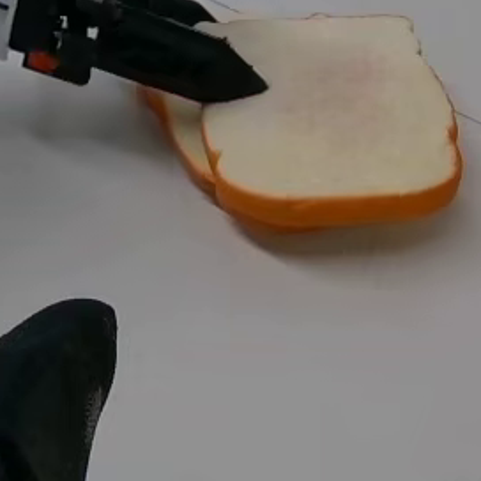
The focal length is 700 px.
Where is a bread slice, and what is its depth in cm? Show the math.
Position in the image: (347, 144)
Endpoints: (202, 127), (453, 115)
Size in the image = √((453 - 202)² + (127 - 115)²) = 251 px
Real size ≈ 11.1 cm
Depth = focal length × real size / size in the image = 700 × 11.1 / 251 = 31.0 cm
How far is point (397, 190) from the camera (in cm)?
27.6
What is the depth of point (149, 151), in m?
0.331
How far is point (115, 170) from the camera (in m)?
0.322
